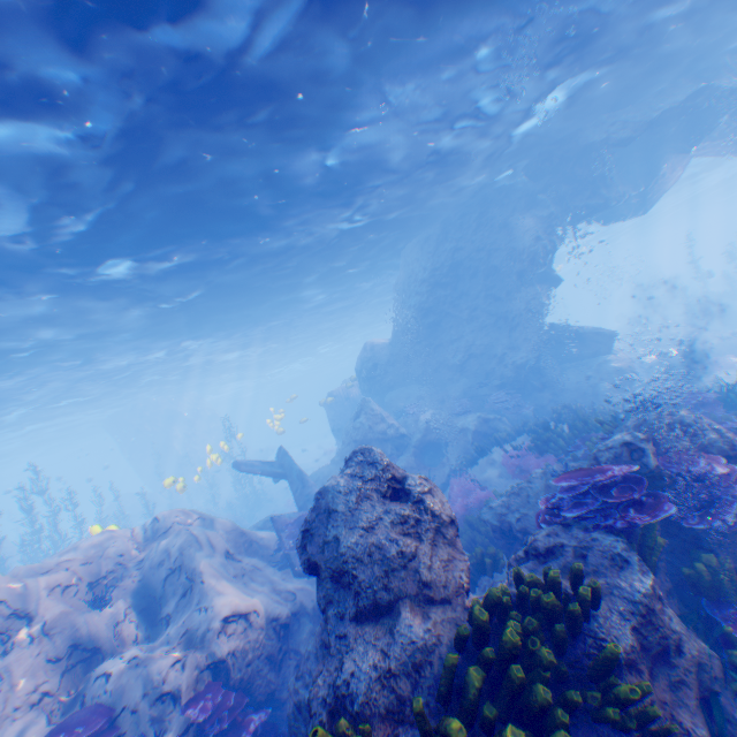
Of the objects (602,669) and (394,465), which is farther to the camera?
(394,465)

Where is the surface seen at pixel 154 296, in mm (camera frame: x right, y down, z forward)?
(-9637, -3247, 16625)

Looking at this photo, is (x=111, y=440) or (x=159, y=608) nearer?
(x=159, y=608)

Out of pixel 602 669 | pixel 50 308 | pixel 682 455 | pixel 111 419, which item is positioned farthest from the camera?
pixel 111 419

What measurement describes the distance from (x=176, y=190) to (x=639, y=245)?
259 feet

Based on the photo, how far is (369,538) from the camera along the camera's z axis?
15.3 ft

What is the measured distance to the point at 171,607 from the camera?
8531 mm

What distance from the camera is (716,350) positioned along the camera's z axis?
2492cm

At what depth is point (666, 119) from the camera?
1449 centimetres

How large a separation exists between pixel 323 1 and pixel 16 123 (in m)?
6.32

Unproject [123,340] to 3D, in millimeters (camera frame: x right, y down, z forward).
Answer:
(-13727, -1583, 20672)

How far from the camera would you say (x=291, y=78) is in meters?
8.27

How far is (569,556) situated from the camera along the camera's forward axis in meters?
4.68

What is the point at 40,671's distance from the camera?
6863mm

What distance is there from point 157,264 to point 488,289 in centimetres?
1581

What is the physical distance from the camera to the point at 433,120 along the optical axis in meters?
11.4

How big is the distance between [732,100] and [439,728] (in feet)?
71.1

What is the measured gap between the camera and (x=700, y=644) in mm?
4387

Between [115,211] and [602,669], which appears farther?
[115,211]

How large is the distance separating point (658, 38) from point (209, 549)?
65.1ft

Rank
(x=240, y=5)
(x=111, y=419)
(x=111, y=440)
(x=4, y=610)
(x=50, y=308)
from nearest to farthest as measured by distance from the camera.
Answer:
(x=240, y=5) → (x=4, y=610) → (x=50, y=308) → (x=111, y=419) → (x=111, y=440)

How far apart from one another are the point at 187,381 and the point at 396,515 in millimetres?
40082

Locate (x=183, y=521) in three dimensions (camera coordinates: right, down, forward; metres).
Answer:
(-5.71, 4.71, 11.38)
